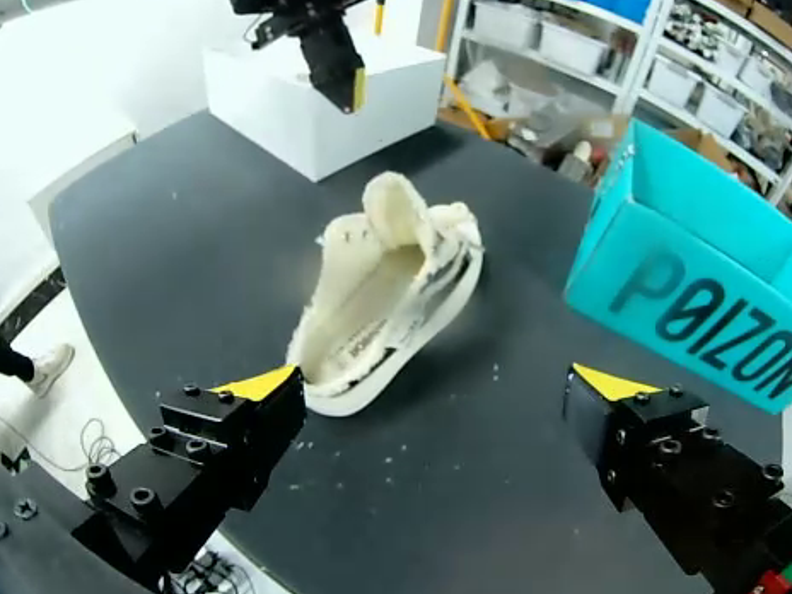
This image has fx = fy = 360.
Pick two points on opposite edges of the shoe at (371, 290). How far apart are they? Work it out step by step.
True size ≈ 12.4 cm
Opposite edges: (318, 239), (426, 344)
Apparent size = √((426 - 318)² + (344 - 239)²) = 151 px
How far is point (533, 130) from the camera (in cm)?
177.8
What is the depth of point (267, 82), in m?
0.43
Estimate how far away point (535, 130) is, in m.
1.78
